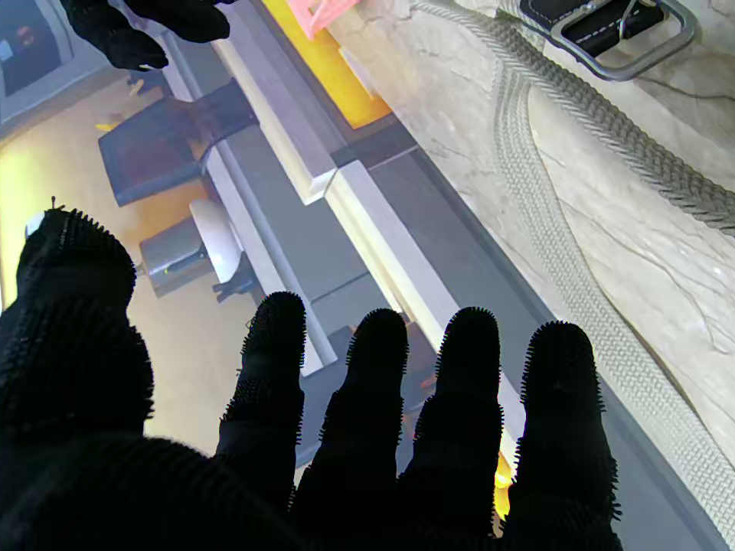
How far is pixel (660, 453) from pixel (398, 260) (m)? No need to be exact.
0.33 m.
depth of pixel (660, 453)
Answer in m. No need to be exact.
0.43 m.
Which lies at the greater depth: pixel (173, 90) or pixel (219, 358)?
Pixel (173, 90).
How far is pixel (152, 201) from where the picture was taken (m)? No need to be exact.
0.61 m.
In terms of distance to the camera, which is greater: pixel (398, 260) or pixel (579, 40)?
Pixel (398, 260).
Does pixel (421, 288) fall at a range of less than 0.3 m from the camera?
No.
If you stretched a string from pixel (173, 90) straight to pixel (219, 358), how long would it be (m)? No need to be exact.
0.49 m.
